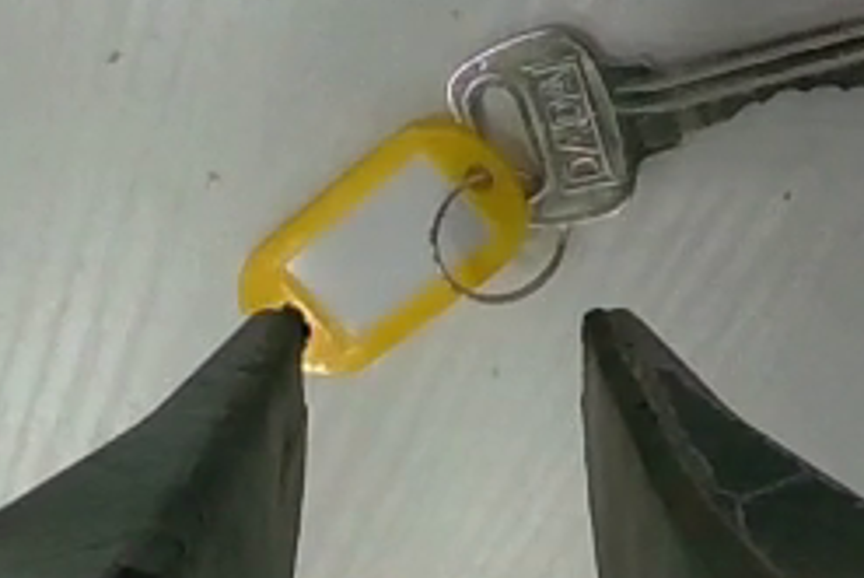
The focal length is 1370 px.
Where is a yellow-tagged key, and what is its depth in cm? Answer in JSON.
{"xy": [348, 260], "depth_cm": 18.5}
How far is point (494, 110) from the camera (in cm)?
16.9
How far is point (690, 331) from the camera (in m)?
0.18
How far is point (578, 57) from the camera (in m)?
0.16
